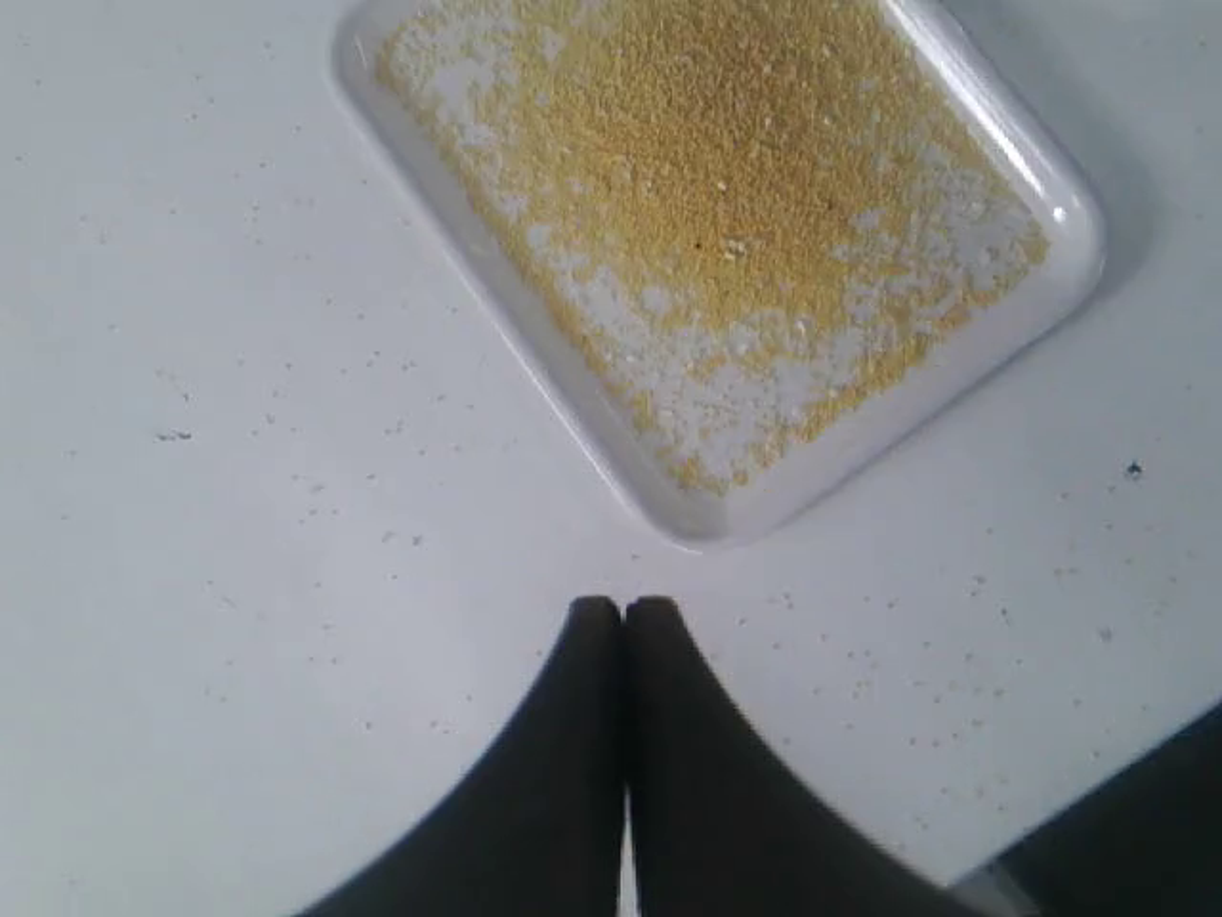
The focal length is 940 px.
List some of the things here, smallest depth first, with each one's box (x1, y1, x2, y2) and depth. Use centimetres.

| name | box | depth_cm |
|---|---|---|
| white tray | [334, 0, 1106, 548] | 33.4 |
| yellow grain | [376, 0, 1048, 472] | 34.8 |

